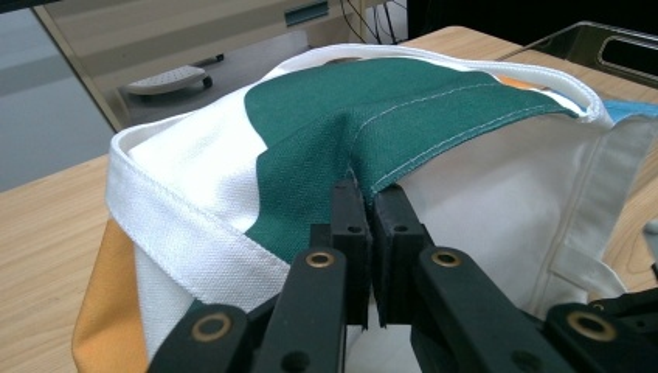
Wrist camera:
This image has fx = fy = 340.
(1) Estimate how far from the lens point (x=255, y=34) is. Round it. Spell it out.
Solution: one hundred forty-two centimetres
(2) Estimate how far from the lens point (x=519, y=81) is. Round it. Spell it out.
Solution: seventeen centimetres
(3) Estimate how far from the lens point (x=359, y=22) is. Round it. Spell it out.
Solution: one hundred sixty-four centimetres
